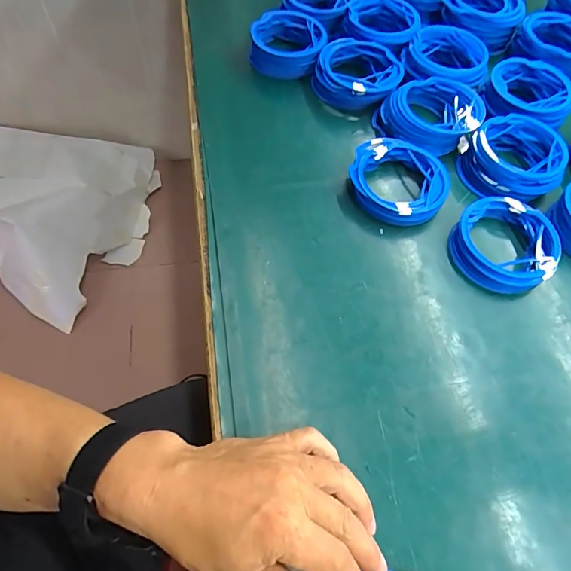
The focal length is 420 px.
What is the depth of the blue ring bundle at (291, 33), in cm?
55.2
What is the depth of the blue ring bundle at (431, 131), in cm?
50.0
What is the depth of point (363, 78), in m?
0.503
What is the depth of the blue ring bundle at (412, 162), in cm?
44.8
